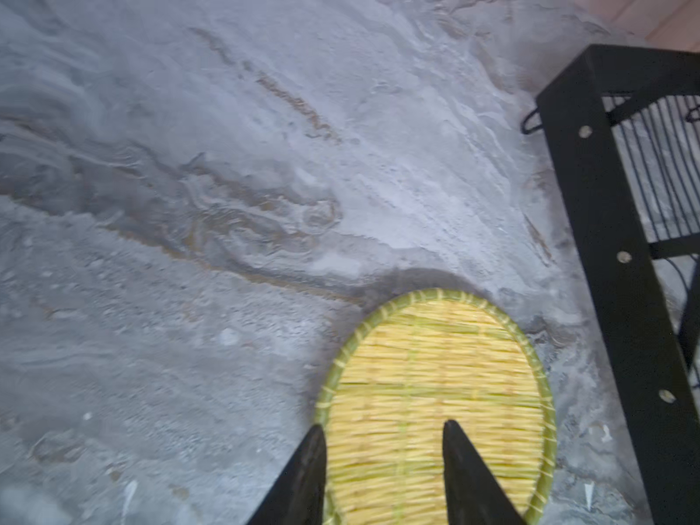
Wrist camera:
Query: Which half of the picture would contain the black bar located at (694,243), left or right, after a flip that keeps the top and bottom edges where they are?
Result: Left.
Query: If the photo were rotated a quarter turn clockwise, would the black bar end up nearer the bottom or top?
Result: Bottom.
